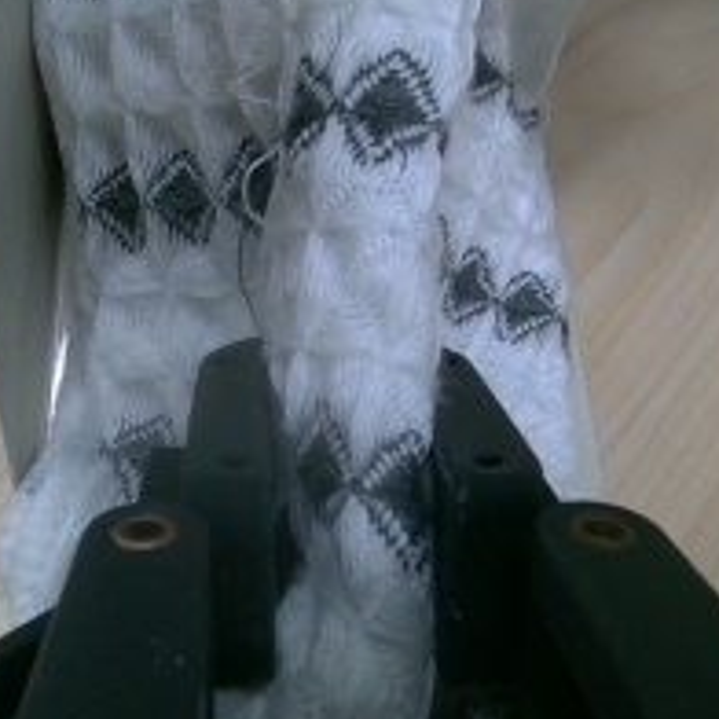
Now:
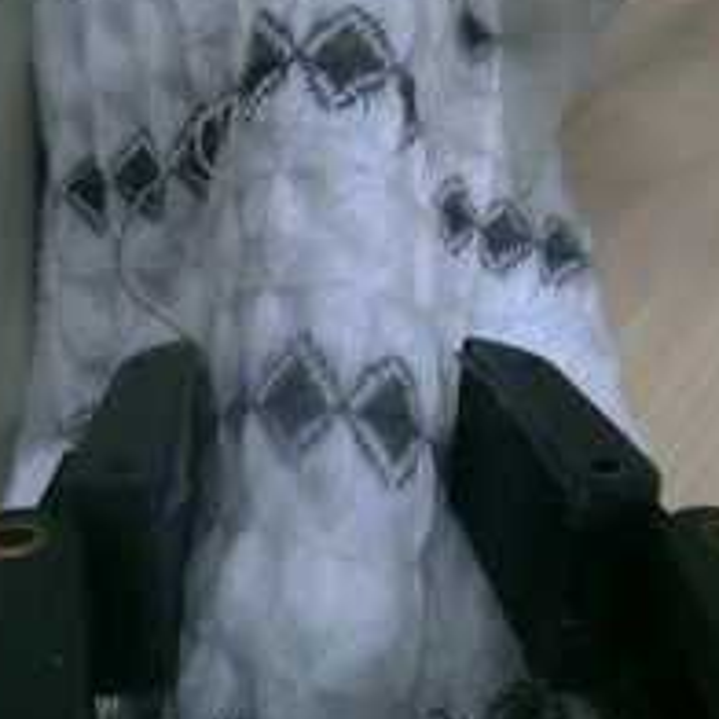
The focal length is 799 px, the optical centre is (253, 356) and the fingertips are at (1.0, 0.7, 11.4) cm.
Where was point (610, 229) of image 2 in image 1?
[599, 155]
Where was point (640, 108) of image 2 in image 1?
[627, 44]
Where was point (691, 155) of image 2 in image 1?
[674, 89]
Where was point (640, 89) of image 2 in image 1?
[627, 27]
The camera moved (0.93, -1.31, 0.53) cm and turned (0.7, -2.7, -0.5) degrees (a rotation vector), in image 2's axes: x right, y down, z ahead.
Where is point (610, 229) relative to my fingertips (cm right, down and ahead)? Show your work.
Match in image 1: (599, 155)
Lens distortion: small
Corrected for the turn = (599, 155) rotated by (-0.7, 2.7, 0.5) degrees = (645, 164)
Disparity in y = 164 − 229 = -65 px
Pixels from centre = 164 − 356 = -192 px
Depth = (focal length × move down − pixels from centre × move ahead) / disparity = (799 × (-1.31) − (-192) × 0.53) / (-65) = (-1046.69 − (-101.76)) / (-65) = -944.93 / (-65) = 14.5 cm
Right of the camera = (x − centre x) × depth / focal length = (610 − 253) × 14.5 / 799 = 6.5 cm
Down from the camera = (y − centre y) × depth / focal length = (229 − 356) × 14.5 / 799 = -2.3 cm
Offset = (right, down, depth) − fingertips = (6.5, -2.3, 14.5) − (1.0, 0.7, 11.4) = (5.5, -3.0, 3.1) cm
Is that point where the fingertips would close? no
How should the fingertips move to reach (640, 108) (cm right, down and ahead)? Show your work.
Match in image 1: (627, 44)
Lens distortion: small
Corrected for the turn = (627, 44) rotated by (-0.7, 2.7, 0.5) degrees = (675, 51)
Disparity in y = 51 − 108 = -57 px
Pixels from centre = 51 − 356 = -305 px
Depth = (focal length × move down − pixels from centre × move ahead) / disparity = (799 × (-1.31) − (-305) × 0.53) / (-57) = (-1046.69 − (-161.65)) / (-57) = -885.04 / (-57) = 15.5 cm
Right of the camera = (x − centre x) × depth / focal length = (640 − 253) × 15.5 / 799 = 7.5 cm
Down from the camera = (y − centre y) × depth / focal length = (108 − 356) × 15.5 / 799 = -4.8 cm
Offset = (right, down, depth) − fingertips = (7.5, -4.8, 15.5) − (1.0, 0.7, 11.4) = (6.5, -5.5, 4.1) cm
Is that point where the fingertips would close? no
